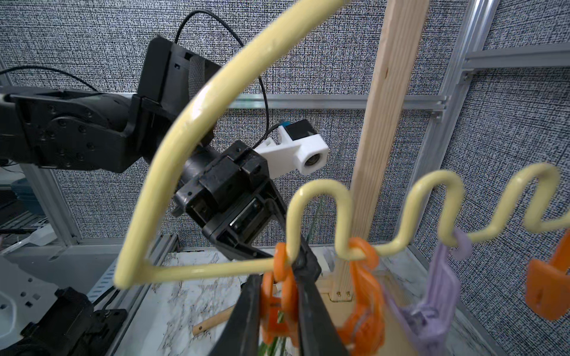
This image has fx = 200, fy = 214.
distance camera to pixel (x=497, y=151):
399 mm
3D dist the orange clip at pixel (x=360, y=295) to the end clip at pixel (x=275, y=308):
49 mm
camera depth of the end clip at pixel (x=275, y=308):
90 mm
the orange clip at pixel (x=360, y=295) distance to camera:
106 mm
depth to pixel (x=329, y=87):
485 mm
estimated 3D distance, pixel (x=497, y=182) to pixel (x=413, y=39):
356 mm
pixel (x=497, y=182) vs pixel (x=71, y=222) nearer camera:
pixel (x=497, y=182)
